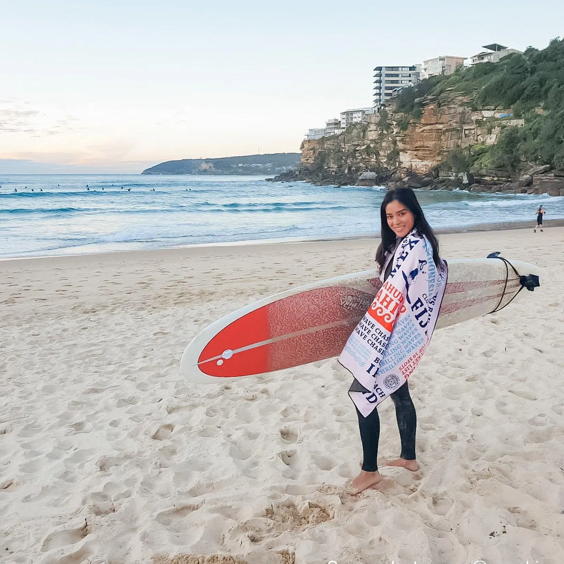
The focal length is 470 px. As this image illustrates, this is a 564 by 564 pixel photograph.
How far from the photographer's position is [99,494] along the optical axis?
7.91ft

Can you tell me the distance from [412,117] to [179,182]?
42.7 metres

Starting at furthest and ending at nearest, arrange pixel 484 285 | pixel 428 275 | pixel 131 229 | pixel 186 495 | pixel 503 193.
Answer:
pixel 503 193 → pixel 131 229 → pixel 484 285 → pixel 186 495 → pixel 428 275

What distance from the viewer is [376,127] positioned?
187 feet

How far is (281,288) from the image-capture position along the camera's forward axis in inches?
292

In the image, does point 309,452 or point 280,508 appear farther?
point 309,452

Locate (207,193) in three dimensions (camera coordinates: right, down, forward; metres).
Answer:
(-8.10, -9.58, 51.34)

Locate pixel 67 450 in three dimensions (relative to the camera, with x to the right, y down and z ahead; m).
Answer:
(-1.29, 1.01, 2.88)

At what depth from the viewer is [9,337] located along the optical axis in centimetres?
521

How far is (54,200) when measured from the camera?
36.4 m

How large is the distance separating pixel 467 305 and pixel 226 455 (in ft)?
5.52

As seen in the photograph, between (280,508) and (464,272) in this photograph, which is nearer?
(280,508)

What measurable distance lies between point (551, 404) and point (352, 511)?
69.1 inches

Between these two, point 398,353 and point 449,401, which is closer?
point 398,353

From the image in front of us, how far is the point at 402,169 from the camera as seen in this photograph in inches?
2046

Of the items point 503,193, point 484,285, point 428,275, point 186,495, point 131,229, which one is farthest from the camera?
point 503,193

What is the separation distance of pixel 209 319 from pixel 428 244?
400 centimetres

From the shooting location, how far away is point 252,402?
136 inches

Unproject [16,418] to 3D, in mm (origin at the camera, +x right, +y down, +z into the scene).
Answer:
(-1832, 941, 3300)

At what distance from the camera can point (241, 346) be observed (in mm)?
2655

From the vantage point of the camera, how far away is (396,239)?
7.39 ft

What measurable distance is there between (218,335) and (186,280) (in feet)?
19.5

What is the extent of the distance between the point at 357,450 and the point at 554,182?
36.2 metres
